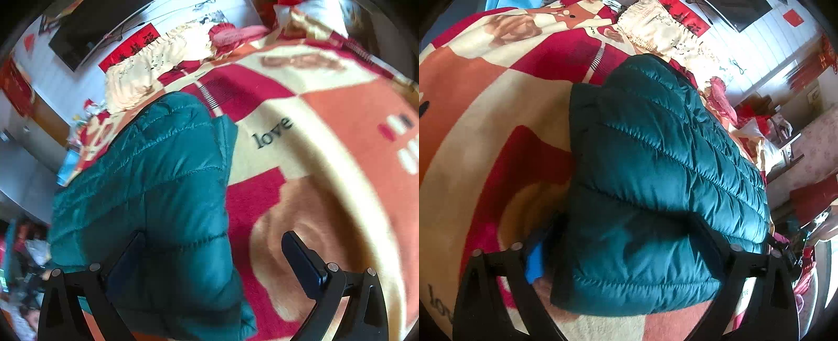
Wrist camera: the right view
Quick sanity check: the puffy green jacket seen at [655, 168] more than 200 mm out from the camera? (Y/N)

N

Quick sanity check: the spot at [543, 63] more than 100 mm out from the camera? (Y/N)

Y

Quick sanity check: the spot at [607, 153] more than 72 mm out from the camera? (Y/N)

Y

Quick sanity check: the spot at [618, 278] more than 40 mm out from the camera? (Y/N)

Y

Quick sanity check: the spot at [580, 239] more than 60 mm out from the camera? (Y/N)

Y

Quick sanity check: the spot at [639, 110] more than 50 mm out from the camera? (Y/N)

Y

